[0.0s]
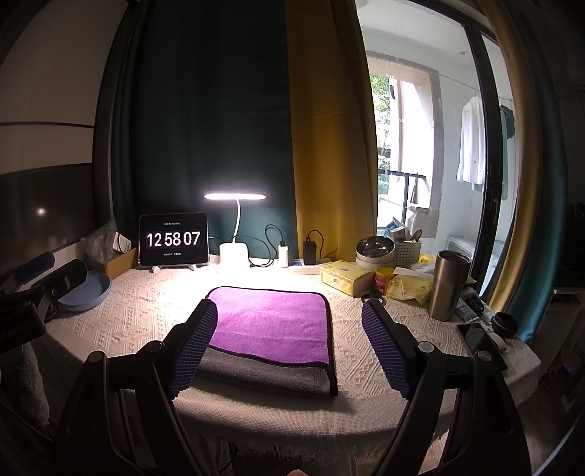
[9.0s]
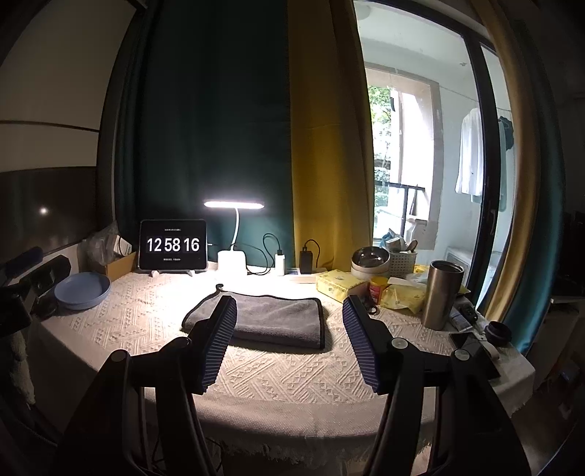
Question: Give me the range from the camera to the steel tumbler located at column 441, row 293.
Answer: 15.6 inches from the camera.

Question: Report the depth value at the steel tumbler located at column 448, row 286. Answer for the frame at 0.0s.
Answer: Depth: 15.2 inches.

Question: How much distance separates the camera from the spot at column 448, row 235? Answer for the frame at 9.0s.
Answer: Close to 81.7 inches.

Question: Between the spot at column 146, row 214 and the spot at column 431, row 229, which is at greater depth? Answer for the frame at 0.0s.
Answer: It would be the spot at column 431, row 229.

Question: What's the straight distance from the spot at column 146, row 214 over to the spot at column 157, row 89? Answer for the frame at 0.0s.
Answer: Roughly 18.4 inches.

